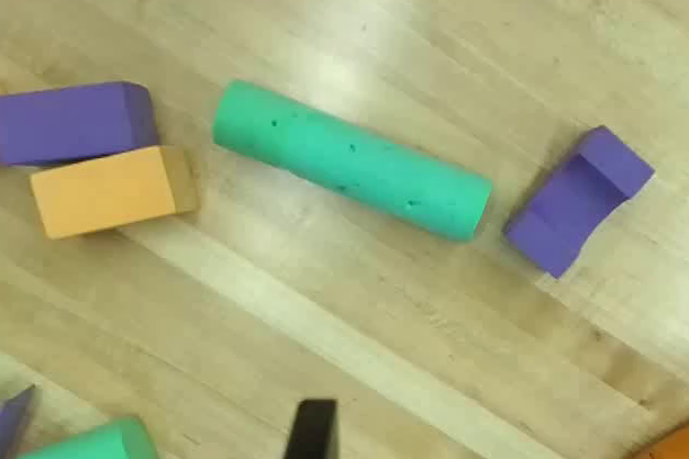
### Is it false that the purple block at pixel [63, 124] sits right of the photo's centre?
Options: yes | no
yes

### If the purple block at pixel [63, 124] is tapped gently on its left side as the camera sees it, so it shifts a bit, are the green cylinder at pixel [267, 127] and the purple block at pixel [63, 124] further apart or closer together afterwards?
Options: closer together | further apart
closer together

### If a laser pointer's dot moved from the green cylinder at pixel [267, 127] to the yellow block at pixel [126, 188] on a screen displaying this picture, would it travel right or left?
Options: left | right
left

### A vertical line starts at the photo's centre and slides sideways. To reach a side edge without ever crossing the yellow block at pixel [126, 188], which way should it slide, left or right?
Options: right | left
right

